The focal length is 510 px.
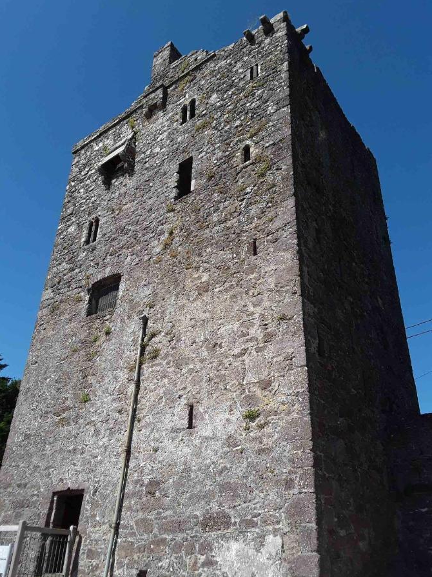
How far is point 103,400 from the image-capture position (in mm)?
9744

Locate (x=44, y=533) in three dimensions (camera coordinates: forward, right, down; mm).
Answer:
(9041, -3045, 4336)

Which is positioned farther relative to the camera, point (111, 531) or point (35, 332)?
point (35, 332)

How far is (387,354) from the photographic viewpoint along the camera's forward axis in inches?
437

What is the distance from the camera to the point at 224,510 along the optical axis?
7.18 meters

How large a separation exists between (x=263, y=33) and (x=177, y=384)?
331 inches

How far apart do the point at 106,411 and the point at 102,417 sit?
14 centimetres

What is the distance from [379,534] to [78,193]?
11.1 metres

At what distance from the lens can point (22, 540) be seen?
7.51 meters

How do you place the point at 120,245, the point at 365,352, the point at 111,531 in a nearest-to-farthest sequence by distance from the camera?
the point at 111,531
the point at 365,352
the point at 120,245

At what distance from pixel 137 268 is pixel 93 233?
257cm

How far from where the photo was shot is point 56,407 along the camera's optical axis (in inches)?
413

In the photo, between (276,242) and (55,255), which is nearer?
(276,242)

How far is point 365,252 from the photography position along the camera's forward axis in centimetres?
1192

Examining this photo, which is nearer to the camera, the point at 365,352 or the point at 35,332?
the point at 365,352

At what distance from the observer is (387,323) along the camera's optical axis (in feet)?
38.6

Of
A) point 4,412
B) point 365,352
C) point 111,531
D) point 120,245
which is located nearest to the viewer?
point 111,531

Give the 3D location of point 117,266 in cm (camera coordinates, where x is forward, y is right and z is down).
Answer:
(1149, -221, -50)

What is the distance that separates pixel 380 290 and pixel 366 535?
5.93 meters

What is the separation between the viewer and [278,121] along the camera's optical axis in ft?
33.6

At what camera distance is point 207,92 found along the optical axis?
12.4 meters

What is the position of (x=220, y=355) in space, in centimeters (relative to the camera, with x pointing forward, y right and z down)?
(845, 7, 112)

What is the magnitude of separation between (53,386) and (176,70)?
349 inches
